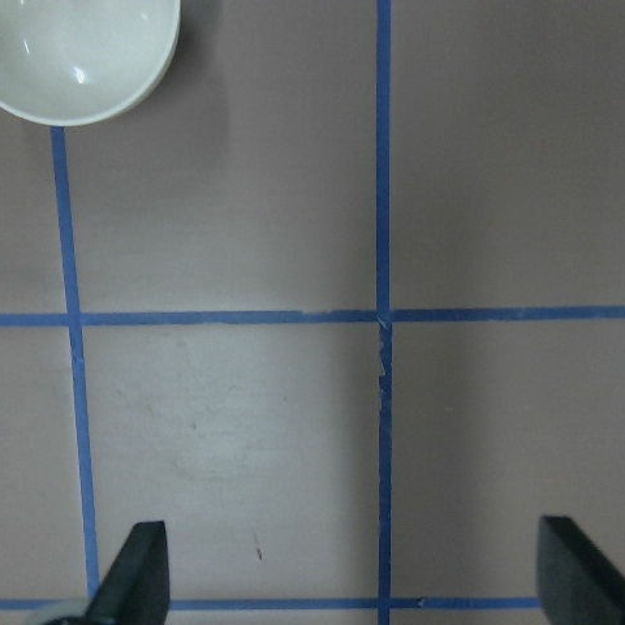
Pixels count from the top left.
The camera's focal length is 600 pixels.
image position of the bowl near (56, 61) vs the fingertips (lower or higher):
higher
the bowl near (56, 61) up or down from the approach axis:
up
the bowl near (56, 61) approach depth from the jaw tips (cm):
29.7
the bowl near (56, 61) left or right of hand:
left
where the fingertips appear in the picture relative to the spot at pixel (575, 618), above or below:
above
